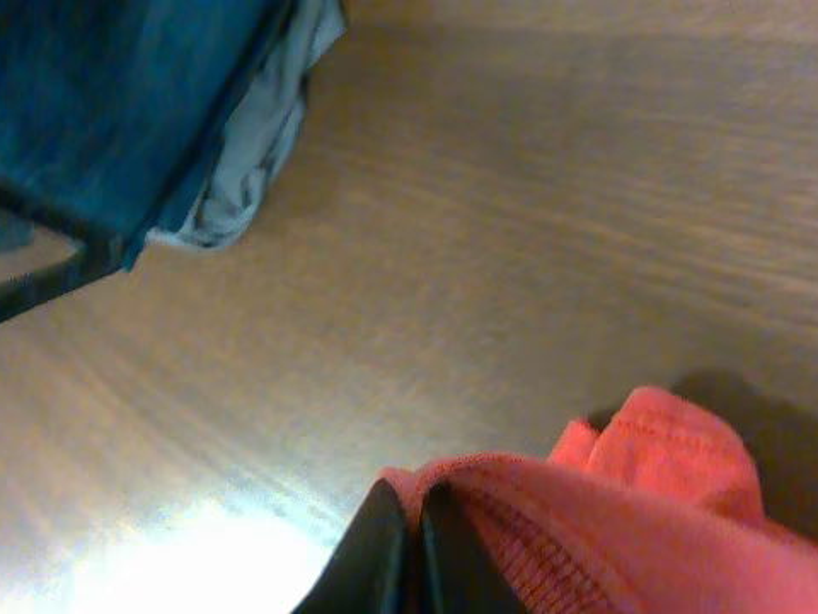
Operator: What left-right shift would put the TCP in line with the grey garment at (263, 128)? Answer in inches. Positive means right.
Robot: -3.2
Operator: What left-right shift would put the TCP in line with the navy garment at (121, 74)? Answer in inches. Use signs: + is right.
Robot: -6.2
Operator: Tool tip moves 20 inches along its heading. Still short of the grey garment at (263, 128) afterwards? (yes/no)
Robot: no
Operator: What's the remaining forward stroke to the navy garment at (121, 74)? Answer in inches.
Robot: 9.8
